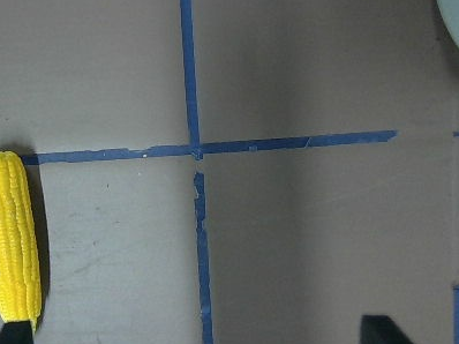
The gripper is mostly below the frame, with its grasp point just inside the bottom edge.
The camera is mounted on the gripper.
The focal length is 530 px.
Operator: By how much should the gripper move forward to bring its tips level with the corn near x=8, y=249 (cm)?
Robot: 30.9 centimetres
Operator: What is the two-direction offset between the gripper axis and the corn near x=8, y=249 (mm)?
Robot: 142 millimetres to the left, 76 millimetres down
